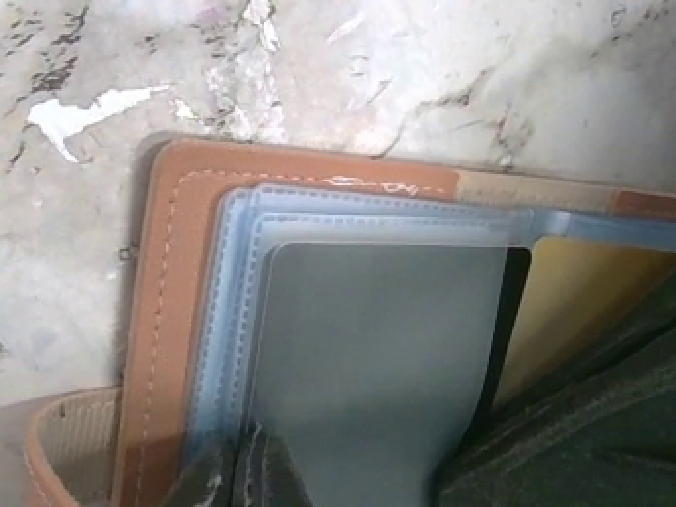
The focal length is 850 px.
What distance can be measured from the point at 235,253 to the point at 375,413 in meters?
0.046

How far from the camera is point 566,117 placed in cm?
17.7

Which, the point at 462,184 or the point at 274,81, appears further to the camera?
the point at 462,184

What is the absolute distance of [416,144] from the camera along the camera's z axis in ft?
0.519

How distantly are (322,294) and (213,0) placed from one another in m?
0.051

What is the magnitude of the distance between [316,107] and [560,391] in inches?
2.77

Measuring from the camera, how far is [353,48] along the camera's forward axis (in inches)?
5.73

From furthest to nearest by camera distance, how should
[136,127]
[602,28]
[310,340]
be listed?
[602,28], [310,340], [136,127]

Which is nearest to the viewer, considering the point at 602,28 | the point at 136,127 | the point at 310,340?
the point at 136,127

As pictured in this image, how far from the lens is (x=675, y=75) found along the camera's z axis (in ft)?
0.624

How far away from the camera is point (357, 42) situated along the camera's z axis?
0.478 feet

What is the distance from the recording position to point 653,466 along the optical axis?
6.02 inches

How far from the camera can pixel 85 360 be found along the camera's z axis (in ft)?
0.442

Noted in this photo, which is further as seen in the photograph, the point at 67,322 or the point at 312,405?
the point at 312,405

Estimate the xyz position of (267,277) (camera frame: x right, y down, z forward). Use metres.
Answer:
(-0.012, 0.004, 0.143)

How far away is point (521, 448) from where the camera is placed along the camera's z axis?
16.0cm

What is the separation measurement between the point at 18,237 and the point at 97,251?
1.2 cm

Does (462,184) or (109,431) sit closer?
(109,431)

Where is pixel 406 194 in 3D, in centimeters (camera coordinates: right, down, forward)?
(1.2, -1.0, 15.6)

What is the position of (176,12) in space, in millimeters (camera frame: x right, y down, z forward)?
(-24, -35, 128)

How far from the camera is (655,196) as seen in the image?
19.4 centimetres

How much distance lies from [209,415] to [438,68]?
2.88 inches

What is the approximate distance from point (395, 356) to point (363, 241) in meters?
0.025
